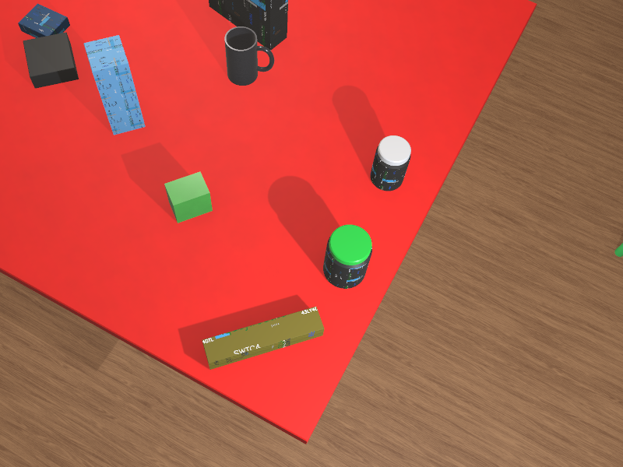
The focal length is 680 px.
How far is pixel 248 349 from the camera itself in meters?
1.17

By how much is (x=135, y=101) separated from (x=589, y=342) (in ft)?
4.86

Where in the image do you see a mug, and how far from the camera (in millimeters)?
(244, 60), 1405 millimeters

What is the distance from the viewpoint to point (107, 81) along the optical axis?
1.26m

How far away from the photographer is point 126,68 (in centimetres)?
124.9

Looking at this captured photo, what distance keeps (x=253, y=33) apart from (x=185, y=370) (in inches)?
27.28

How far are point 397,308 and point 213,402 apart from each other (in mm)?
602

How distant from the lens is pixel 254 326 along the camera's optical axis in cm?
118.6

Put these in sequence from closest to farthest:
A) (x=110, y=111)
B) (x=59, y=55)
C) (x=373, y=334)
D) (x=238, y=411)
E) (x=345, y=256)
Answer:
1. (x=345, y=256)
2. (x=110, y=111)
3. (x=59, y=55)
4. (x=238, y=411)
5. (x=373, y=334)

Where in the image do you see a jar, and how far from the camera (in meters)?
[390, 163], 1.283 meters

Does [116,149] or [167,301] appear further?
[116,149]

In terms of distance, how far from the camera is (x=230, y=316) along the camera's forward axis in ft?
4.04

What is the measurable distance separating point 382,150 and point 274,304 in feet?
1.16

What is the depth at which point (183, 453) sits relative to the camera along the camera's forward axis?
1819mm

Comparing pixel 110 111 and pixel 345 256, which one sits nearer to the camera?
pixel 345 256

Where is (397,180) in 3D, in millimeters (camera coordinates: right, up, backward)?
(168, 104, -1335)

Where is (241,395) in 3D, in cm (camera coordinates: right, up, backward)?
(-11.9, -27.8, -116.8)

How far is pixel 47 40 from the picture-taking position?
145.4 centimetres

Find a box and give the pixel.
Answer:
(43,22)

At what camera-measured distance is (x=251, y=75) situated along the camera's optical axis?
4.785 ft
